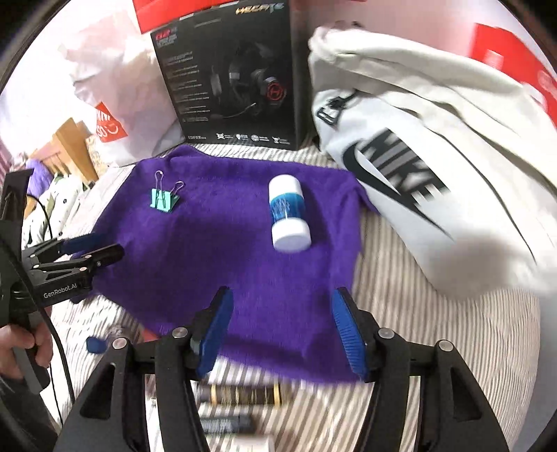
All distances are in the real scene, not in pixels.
From point 388,291 to point 259,377 it is 15 centimetres.
The distance from the camera to point 292,264 is 21 centimetres.
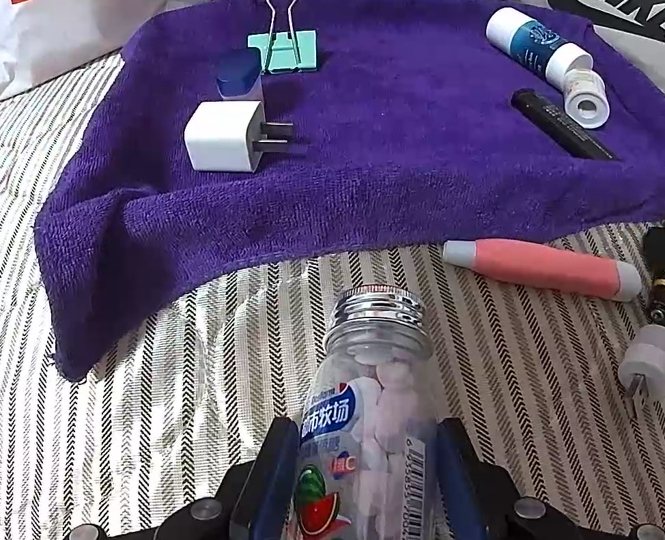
From point 312,201 to point 128,313 it is 8 centimetres.
The distance from the camera to point 140,267 is 13 centimetres.
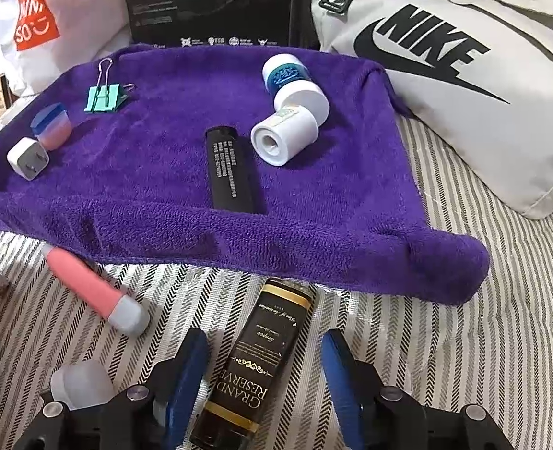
From point 208,51 to point 406,72 it is 18 centimetres.
The distance from the camera to point 406,72 is 20 centimetres.
